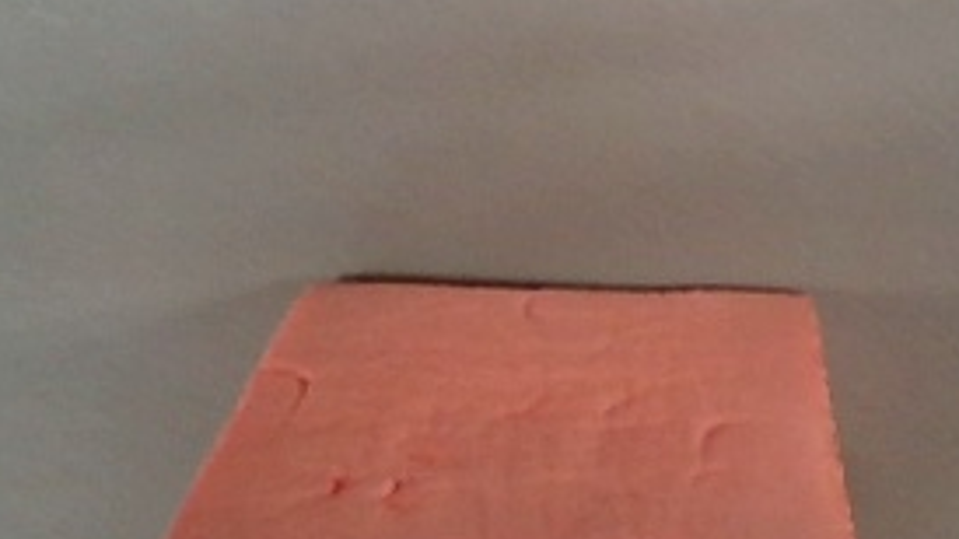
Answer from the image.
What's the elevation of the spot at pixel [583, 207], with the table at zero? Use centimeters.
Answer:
0.0 centimetres.
